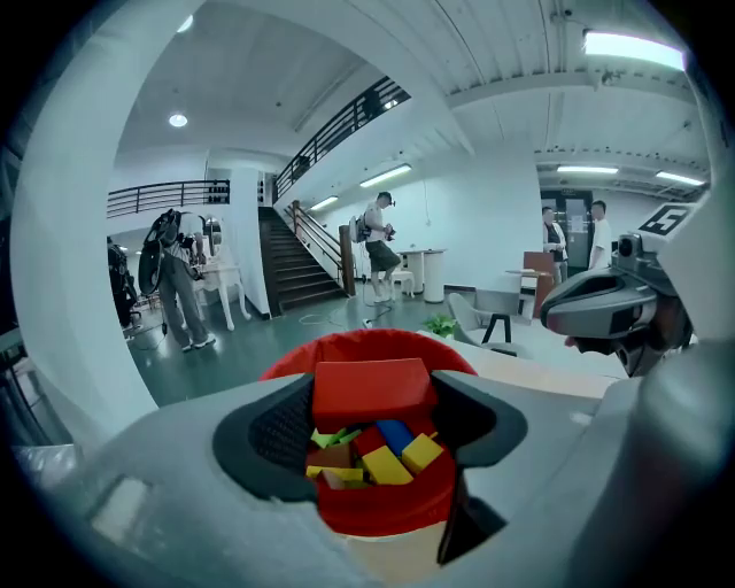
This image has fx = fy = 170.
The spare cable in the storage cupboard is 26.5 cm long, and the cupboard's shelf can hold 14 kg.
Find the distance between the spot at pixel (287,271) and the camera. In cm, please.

304

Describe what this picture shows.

A robot gripper holds a red block above a red container of colourful blocks, in a large white room with several people and stairs in the background.

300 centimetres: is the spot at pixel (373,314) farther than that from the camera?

No.

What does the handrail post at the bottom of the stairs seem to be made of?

Wood

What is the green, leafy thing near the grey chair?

A plant

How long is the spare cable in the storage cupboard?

26.5 cm

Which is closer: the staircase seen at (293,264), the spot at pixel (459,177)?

spot at pixel (459,177)

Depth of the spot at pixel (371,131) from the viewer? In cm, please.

209

